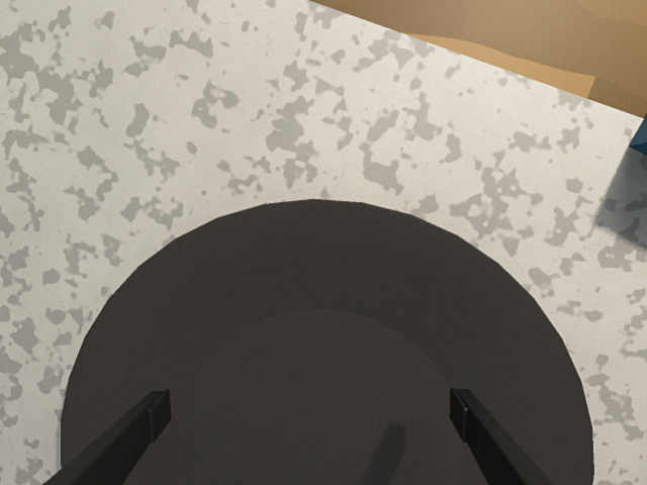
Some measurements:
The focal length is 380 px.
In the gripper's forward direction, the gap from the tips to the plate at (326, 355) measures 1.3 inches.
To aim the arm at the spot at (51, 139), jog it 4.9 inches left and 4.1 inches up.
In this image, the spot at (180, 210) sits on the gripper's left.
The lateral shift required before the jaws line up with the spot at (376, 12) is 1.1 inches right.
